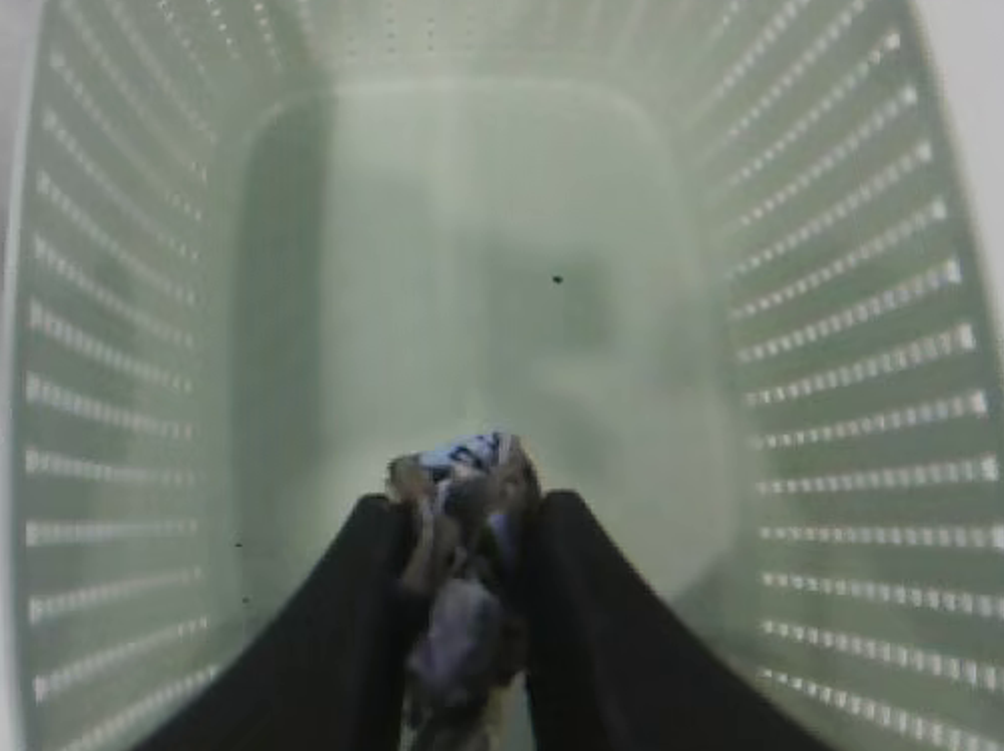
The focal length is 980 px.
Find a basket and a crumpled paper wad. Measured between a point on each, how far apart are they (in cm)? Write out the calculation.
Basket: pixel (125, 375), depth: about 19.2 cm
Crumpled paper wad: pixel (463, 615), depth: about 9.7 cm
Difference across the image: about 6.9 cm
Depth difference = 19.2 - 9.7 = 9.5 cm
Distance = sqrt(difference across the image^2 + depth difference^2) = sqrt(6.9^2 + 9.5^2) = 11.7 cm
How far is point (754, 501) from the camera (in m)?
0.236
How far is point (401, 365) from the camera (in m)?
0.243
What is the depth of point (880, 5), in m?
0.184
